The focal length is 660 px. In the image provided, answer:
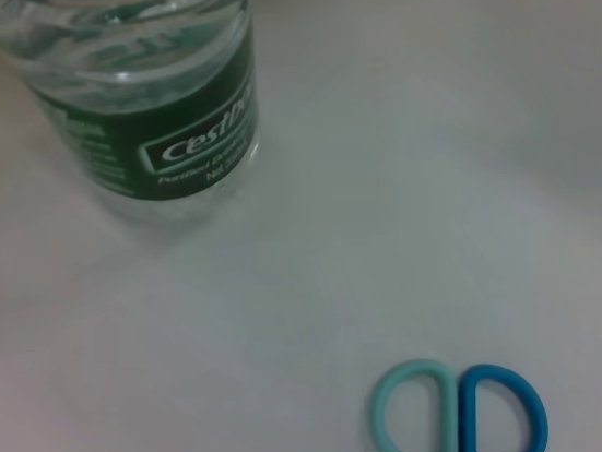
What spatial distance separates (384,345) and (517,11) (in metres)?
0.137

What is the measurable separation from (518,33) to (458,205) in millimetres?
73

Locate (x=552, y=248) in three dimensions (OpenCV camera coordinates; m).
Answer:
(0.083, 0.008, 0.224)

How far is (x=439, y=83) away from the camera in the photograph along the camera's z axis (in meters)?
0.244

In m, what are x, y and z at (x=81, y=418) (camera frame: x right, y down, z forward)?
(-0.067, 0.059, 0.203)

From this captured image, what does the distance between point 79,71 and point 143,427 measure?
0.113 metres

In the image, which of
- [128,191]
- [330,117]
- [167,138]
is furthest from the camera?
[330,117]

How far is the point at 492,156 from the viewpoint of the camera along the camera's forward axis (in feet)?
0.770

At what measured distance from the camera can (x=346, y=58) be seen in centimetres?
24.7

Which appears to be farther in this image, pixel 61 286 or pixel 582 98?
pixel 582 98

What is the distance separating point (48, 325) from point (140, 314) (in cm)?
2.9

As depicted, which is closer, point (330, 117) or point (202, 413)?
point (202, 413)

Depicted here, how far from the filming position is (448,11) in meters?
0.254

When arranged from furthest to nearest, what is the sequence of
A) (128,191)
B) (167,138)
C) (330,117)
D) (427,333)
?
(330,117) > (427,333) > (128,191) > (167,138)

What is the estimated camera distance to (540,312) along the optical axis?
0.711ft

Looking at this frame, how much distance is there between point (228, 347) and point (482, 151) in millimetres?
111

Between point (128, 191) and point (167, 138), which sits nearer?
point (167, 138)

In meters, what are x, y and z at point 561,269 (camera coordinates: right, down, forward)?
(0.085, 0.014, 0.222)

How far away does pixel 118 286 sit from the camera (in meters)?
0.217

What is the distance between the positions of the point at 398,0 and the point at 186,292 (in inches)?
5.34

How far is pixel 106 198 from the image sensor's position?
227mm

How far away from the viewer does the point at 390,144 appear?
23.5 centimetres

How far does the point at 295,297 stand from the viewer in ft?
0.711
